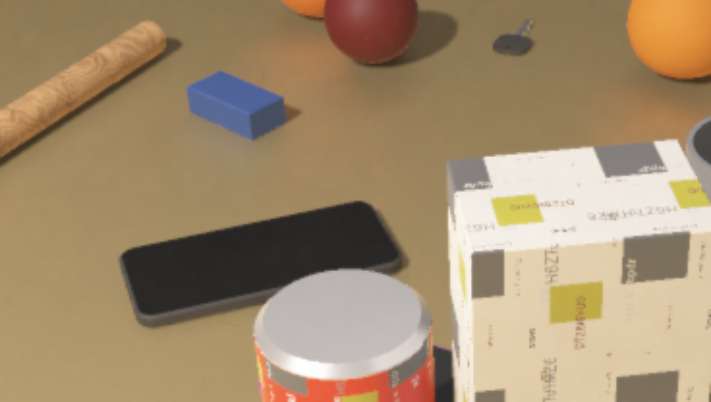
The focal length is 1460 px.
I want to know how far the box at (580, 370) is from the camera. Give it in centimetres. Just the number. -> 54.1
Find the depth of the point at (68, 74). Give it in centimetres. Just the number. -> 100.3
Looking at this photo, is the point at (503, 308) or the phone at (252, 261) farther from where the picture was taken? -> phone at (252, 261)
